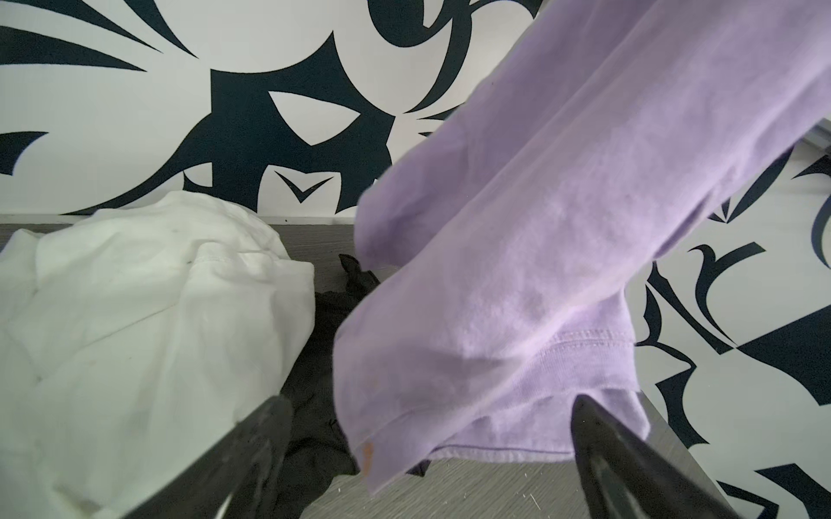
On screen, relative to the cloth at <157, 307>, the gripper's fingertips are lower.
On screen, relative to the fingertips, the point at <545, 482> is lower.
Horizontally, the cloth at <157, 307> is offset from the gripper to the left.
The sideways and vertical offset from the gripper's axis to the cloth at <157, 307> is 19.3 cm left and 4.3 cm down.
